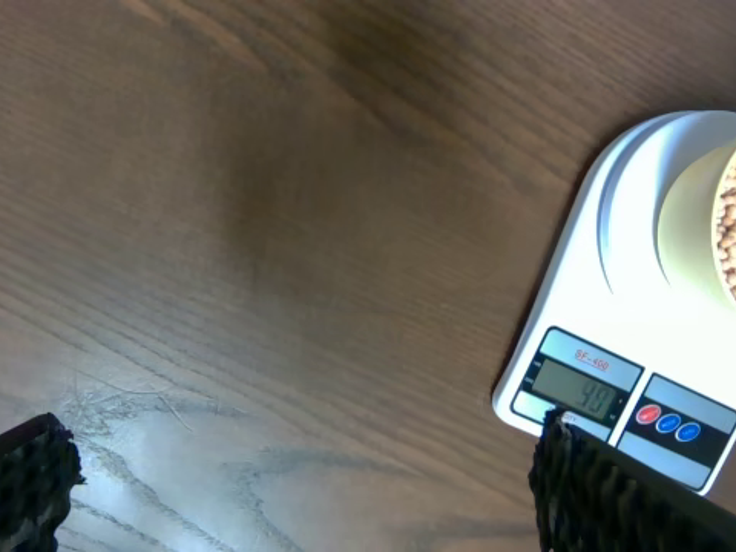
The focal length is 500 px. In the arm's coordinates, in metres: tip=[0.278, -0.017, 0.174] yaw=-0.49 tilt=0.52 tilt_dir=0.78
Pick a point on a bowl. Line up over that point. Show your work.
Bowl: pixel (689, 212)
Spot straight below the gripper: (249, 351)
Gap right in the picture ≈ 0.211 m
Gap up in the picture ≈ 0.075 m
Picture right, in the arm's axes = (cos(yaw), sin(yaw)) = (cos(-0.49), sin(-0.49)) = (0.882, -0.471)
Picture up, in the arm's axes = (-sin(yaw), cos(yaw)) = (0.471, 0.882)
Move = gap right × picture right + gap up × picture up = 0.211 × (0.882, -0.471) + 0.075 × (0.471, 0.882) = (0.221, -0.033) m
Goal = tip + move = (0.278, -0.017) + (0.221, -0.033) = (0.499, -0.050) m
Distance to move = √(0.221² + (-0.033)²) = 0.223 m
Already lined up (within 0.02 m)? 0.223 ≥ 0.02, so no
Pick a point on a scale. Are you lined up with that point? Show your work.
Scale: pixel (634, 358)
Spot straight below the gripper: (249, 351)
Gap right in the picture ≈ 0.222 m
Gap up in the picture ≈ -0.003 m
Picture right, in the arm's axes = (cos(yaw), sin(yaw)) = (cos(-0.49), sin(-0.49)) = (0.882, -0.471)
Picture up, in the arm's axes = (-sin(yaw), cos(yaw)) = (0.471, 0.882)
Move = gap right × picture right + gap up × picture up = 0.222 × (0.882, -0.471) + (-0.003) × (0.471, 0.882) = (0.194, -0.107) m
Goal = tip + move = (0.278, -0.017) + (0.194, -0.107) = (0.472, -0.124) m
Distance to move = √(0.194² + (-0.107)²) = 0.222 m
Lined up (within 0.02 m)? 0.222 ≥ 0.02, so no
